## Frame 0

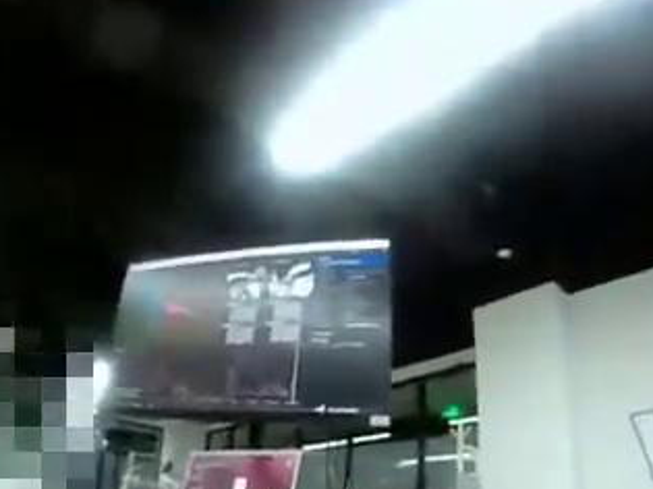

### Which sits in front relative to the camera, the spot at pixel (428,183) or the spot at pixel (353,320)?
the spot at pixel (353,320)

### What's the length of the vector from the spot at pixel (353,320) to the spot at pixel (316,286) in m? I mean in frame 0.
approximately 0.10 meters

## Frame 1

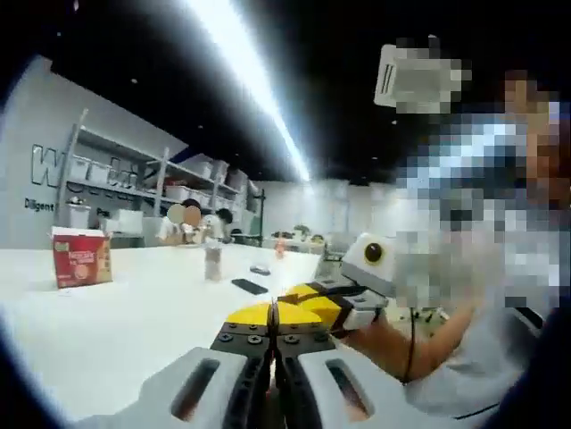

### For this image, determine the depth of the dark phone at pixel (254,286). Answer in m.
approximately 0.77 meters

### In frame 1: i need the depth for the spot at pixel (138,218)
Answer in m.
approximately 2.07 meters

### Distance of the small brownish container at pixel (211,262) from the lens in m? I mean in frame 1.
approximately 0.79 meters

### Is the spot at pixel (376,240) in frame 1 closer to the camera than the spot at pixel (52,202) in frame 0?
yes

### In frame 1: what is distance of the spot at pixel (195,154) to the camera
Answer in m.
approximately 3.85 meters

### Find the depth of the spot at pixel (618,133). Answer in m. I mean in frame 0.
approximately 1.85 meters

